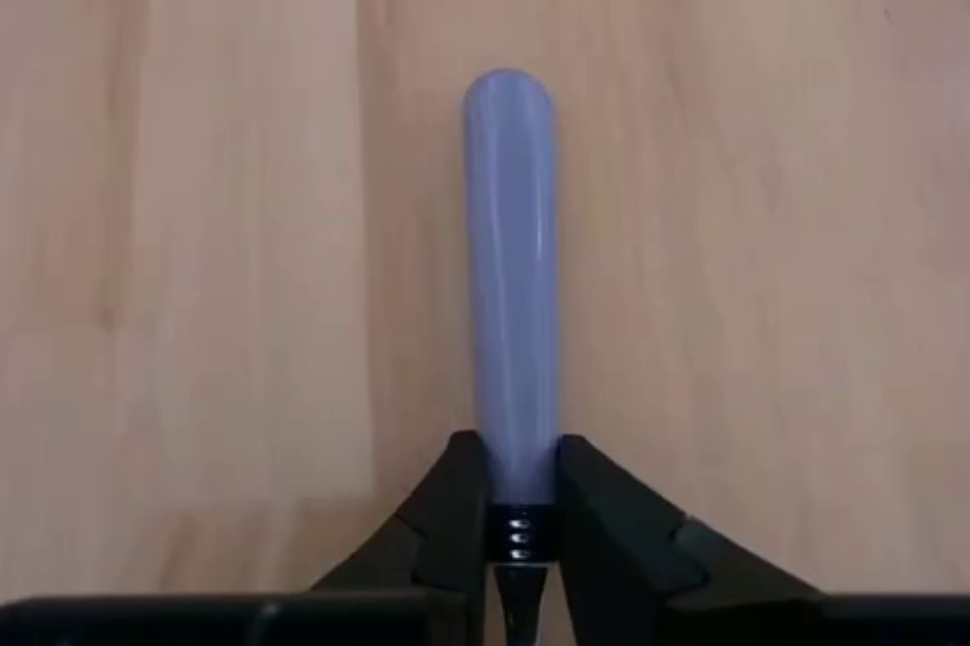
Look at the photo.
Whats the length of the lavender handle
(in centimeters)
7.6
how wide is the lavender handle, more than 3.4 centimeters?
No
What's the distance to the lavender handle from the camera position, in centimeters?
11.1
